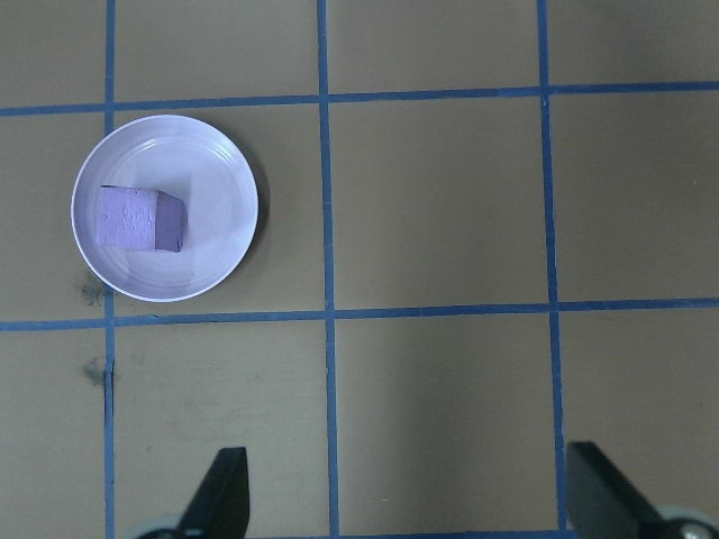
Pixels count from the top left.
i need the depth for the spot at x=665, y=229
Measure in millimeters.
559mm
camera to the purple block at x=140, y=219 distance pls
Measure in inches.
19.9in
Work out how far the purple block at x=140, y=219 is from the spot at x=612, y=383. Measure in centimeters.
51.2cm
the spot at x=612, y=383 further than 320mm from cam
Yes
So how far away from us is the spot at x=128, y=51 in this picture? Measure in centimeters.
58.4cm
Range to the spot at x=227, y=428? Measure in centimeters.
55.7cm
